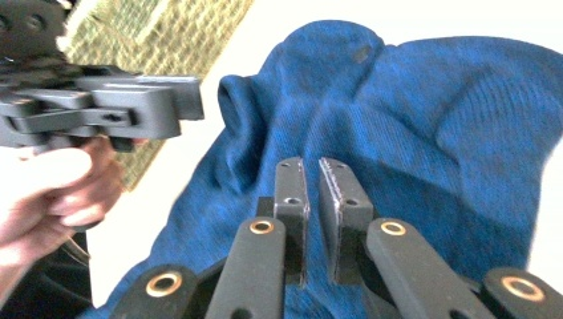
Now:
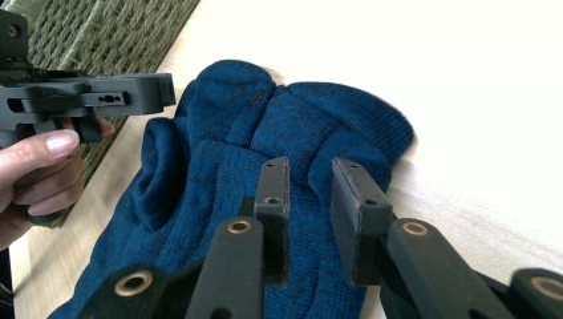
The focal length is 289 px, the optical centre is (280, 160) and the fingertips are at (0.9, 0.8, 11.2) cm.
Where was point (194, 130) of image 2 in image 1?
[288, 84]
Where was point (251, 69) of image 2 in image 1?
[354, 28]
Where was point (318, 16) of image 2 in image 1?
out of view
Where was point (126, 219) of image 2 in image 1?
[206, 184]
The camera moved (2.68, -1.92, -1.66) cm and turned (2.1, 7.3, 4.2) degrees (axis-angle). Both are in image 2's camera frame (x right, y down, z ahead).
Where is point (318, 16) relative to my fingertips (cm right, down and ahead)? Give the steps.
In image 1: out of view, so can't triangulate
Depth ≈ 19.3 cm
Right of the camera = (x − centre x) × depth ÷ focal length = (318 − 280) × 19.3 ÷ 289 = 2.5 cm
Down from the camera = (y − centre y) × depth ÷ focal length = (16 − 160) × 19.3 ÷ 289 = -9.6 cm
Offset = (right, down, depth) − fingertips = (2.5, -9.6, 19.3) − (0.9, 0.8, 11.2) = (1.6, -10.4, 8.1) cm
Would the fingertips close on that exact spot? no
